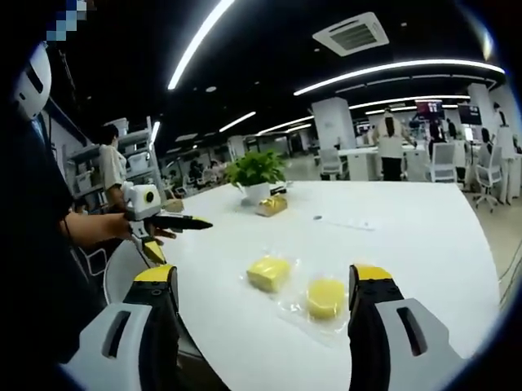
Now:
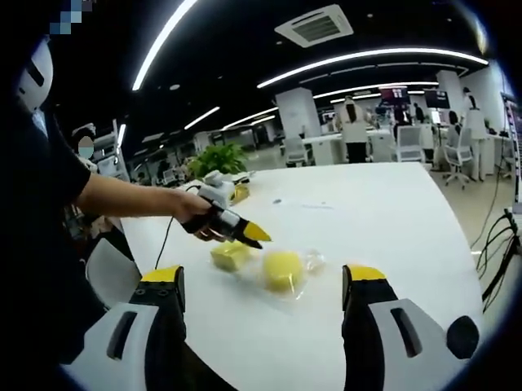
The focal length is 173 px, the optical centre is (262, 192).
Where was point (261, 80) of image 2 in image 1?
[298, 87]
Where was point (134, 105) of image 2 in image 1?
[169, 104]
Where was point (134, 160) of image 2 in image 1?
[167, 158]
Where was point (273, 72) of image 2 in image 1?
[310, 80]
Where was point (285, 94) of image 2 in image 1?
[321, 103]
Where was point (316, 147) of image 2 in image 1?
[351, 159]
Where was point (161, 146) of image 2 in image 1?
[195, 146]
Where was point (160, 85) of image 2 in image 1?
[196, 86]
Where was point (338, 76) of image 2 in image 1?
[374, 87]
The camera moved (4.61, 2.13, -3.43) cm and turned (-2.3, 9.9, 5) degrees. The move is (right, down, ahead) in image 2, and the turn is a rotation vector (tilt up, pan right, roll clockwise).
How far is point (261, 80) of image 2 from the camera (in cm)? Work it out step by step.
In image 1: (298, 87)
Lens distortion: too large to triangulate
Estimated depth ≈ 376.7 cm
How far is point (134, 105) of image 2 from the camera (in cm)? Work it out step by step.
In image 1: (169, 104)
Lens distortion: too large to triangulate
Estimated depth ≈ 271.1 cm
